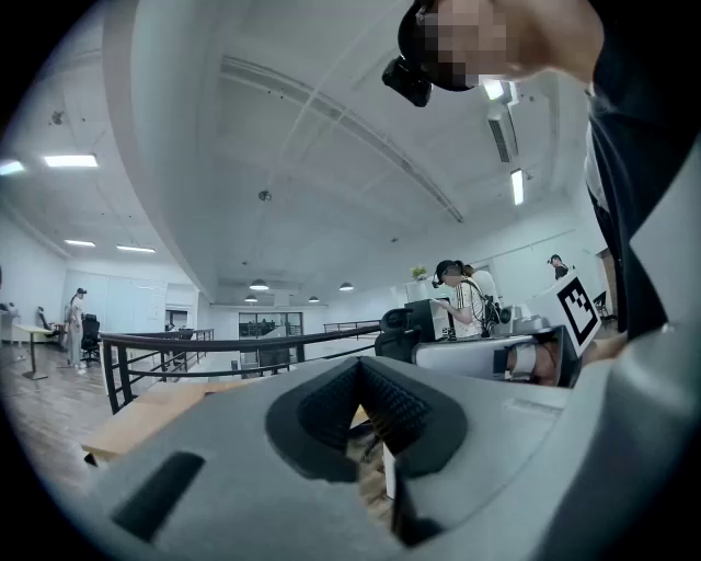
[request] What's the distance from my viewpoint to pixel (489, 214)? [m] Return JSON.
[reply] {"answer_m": 3.614}
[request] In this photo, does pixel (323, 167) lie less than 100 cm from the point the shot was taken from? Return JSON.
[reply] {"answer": false}
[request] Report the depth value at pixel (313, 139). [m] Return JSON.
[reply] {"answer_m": 2.047}
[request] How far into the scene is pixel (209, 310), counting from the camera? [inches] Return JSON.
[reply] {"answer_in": 210.0}
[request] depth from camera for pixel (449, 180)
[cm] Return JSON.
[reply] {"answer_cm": 287.9}
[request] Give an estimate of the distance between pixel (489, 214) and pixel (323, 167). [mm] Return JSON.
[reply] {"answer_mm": 4297}
